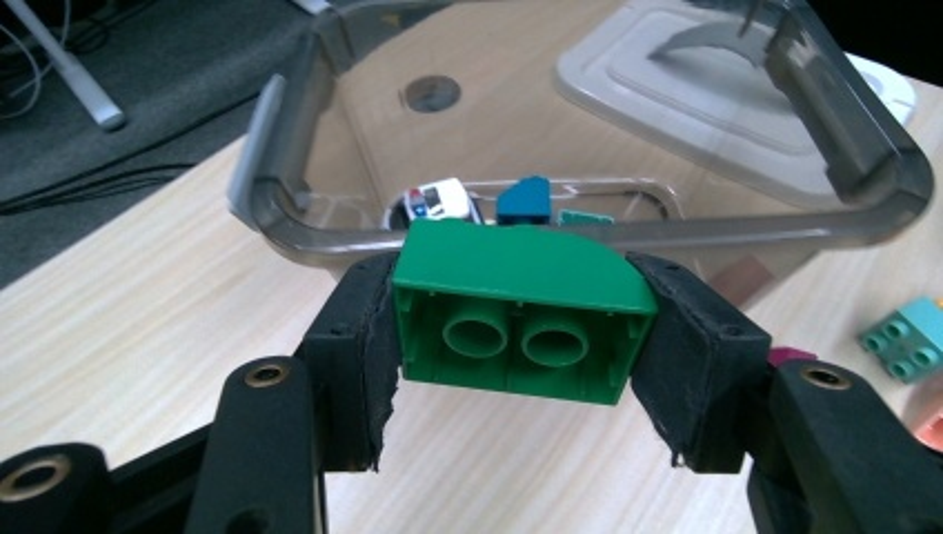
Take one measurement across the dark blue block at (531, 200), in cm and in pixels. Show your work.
Real size ~ 3.2 cm
Opposite edges: (497, 200), (550, 200)
Size in pixels = 550 - 497 = 53 px
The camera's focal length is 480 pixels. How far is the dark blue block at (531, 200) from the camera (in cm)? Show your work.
Distance from the camera = focal length * real size / size in pixels = 480 * 3.2 / 53 = 29.0 cm
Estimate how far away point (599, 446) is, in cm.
24.2
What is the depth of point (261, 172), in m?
0.180
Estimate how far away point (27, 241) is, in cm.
117.5
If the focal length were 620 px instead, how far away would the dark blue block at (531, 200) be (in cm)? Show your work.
Distance from the camera = focal length * real size / size in pixels = 620 * 3.2 / 53 = 37.4 cm
